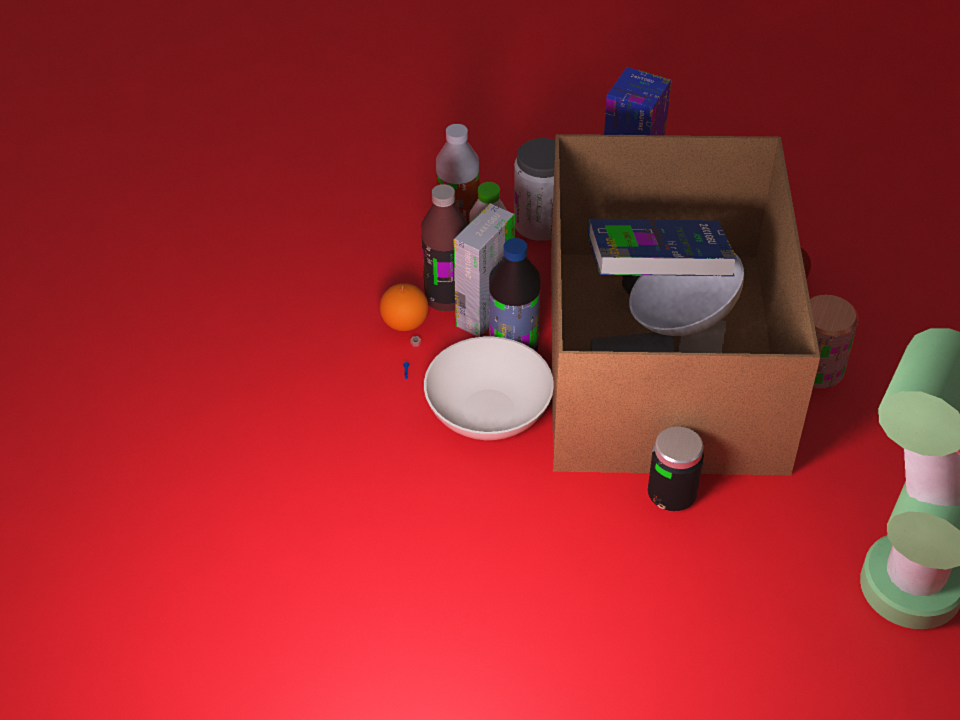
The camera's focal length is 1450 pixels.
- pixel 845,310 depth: 6.2 ft.
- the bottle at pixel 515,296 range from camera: 6.1 ft.
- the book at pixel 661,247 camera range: 6.1 ft.
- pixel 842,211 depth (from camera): 7.1 ft.
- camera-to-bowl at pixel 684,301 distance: 6.3 ft.
